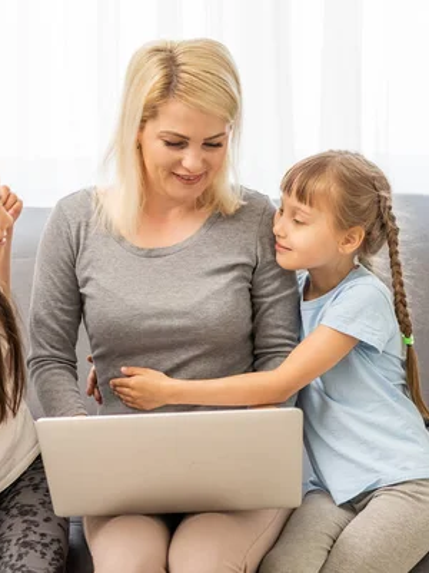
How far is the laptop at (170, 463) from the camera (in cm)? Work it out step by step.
Opposite edges: (43, 467), (302, 457)
True size ≈ 37.1 cm
Apparent size = √((302 - 43)² + (467 - 457)²) = 259 px
Focal length ≈ 1080 px
Depth = focal length · true size / apparent size = 1080 · 37.1 / 259 = 154.7 cm
